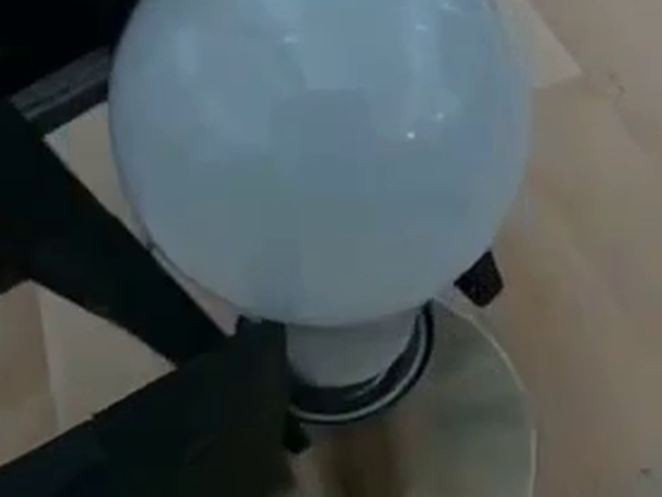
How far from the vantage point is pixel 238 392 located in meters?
0.087

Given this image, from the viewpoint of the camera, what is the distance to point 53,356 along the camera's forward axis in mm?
259

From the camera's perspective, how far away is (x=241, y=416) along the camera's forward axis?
88mm

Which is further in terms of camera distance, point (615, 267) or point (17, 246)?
point (615, 267)

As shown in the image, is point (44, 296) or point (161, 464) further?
point (44, 296)

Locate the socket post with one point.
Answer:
[346,406]

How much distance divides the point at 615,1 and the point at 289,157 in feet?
0.926

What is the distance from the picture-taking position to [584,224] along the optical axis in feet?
0.871

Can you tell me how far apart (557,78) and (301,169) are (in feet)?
0.775

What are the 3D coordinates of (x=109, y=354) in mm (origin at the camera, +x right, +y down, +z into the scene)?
(-69, 33, 257)

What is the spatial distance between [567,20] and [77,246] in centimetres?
25.6

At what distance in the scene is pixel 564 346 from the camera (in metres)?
0.241

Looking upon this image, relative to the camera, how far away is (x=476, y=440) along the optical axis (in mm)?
221

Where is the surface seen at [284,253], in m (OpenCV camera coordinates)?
(-0.006, 0.001, 0.104)

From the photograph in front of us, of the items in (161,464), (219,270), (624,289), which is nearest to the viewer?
(161,464)

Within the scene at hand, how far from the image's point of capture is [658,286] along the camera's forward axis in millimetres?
249

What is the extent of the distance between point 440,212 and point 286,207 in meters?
0.020

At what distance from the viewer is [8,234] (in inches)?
5.10
